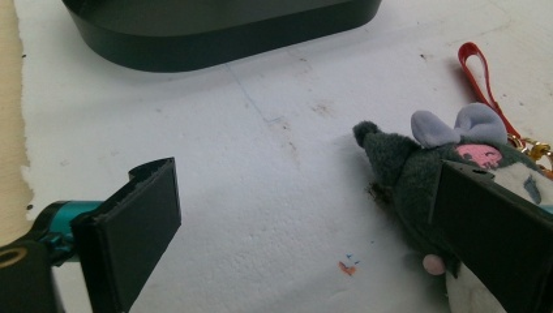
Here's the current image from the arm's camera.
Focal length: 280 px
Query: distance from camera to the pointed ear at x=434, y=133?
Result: roughly 14.4cm
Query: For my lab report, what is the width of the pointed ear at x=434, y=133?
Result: roughly 2.2cm
